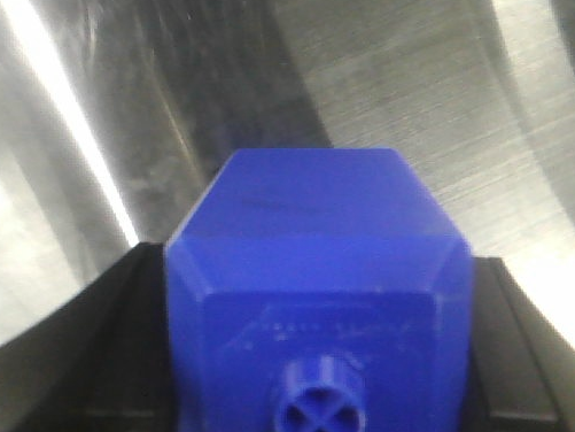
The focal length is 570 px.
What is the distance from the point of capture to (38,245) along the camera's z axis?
8.12 inches

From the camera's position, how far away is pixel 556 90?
0.22 metres

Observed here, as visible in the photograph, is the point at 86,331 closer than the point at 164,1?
Yes

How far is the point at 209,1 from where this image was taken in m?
0.20

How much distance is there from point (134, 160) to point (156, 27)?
0.05 m

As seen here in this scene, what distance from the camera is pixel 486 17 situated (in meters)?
0.21

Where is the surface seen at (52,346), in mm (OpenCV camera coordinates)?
(-31, 17, 78)

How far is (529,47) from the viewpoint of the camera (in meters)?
0.22

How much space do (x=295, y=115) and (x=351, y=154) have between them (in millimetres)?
75

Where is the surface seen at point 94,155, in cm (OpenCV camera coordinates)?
(-6.9, -2.2, 20.6)

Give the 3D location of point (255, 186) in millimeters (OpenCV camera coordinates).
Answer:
(-6, -6, 108)

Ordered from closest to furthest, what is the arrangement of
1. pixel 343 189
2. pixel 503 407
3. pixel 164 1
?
pixel 503 407, pixel 343 189, pixel 164 1

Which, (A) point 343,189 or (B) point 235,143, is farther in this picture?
(B) point 235,143

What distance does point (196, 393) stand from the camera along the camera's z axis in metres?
0.08

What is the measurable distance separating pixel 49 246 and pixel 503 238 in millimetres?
170

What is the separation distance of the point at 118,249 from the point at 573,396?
168mm

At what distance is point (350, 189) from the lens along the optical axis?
10.4cm

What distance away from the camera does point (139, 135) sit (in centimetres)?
20.7

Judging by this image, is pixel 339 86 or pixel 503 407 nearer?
pixel 503 407

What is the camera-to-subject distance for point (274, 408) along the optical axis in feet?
0.27

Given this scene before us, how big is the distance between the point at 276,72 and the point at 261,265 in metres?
0.14

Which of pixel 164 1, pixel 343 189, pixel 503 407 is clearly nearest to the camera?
pixel 503 407
